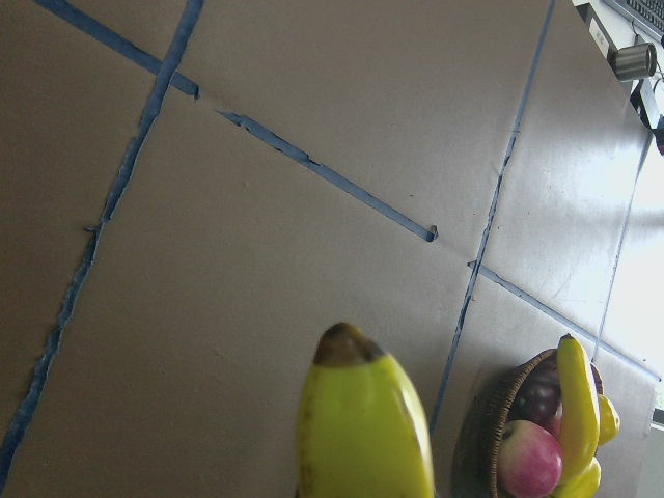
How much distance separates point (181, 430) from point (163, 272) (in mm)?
115

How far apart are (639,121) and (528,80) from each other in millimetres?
396

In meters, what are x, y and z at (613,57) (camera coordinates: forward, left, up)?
(0.840, -0.491, 0.340)

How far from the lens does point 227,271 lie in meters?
0.356

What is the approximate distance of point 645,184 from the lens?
0.900 meters

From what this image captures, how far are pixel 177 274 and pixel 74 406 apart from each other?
0.102m

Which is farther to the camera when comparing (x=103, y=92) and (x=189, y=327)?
(x=189, y=327)

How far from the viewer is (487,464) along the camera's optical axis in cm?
56.1

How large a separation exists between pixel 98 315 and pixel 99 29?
17.3 cm

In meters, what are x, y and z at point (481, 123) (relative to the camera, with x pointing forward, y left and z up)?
(0.544, -0.168, 0.144)

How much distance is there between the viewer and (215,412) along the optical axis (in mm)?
360

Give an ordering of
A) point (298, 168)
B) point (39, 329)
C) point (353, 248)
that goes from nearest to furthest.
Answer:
1. point (39, 329)
2. point (298, 168)
3. point (353, 248)

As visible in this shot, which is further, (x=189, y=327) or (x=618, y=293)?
(x=618, y=293)

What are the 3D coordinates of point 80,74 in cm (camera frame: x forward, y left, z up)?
(28.2, 14.8, 10.4)

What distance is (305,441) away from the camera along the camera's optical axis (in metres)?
0.141

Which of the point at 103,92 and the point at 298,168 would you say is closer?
the point at 103,92

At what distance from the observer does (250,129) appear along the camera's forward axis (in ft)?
1.174

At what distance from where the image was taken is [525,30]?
0.586m

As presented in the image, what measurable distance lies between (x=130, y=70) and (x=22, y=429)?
224 mm

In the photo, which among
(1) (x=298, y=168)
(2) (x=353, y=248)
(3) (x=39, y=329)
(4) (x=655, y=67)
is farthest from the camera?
(4) (x=655, y=67)

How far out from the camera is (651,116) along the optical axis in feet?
3.528

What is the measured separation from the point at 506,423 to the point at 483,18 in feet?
1.561

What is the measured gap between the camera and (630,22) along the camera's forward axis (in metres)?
1.028
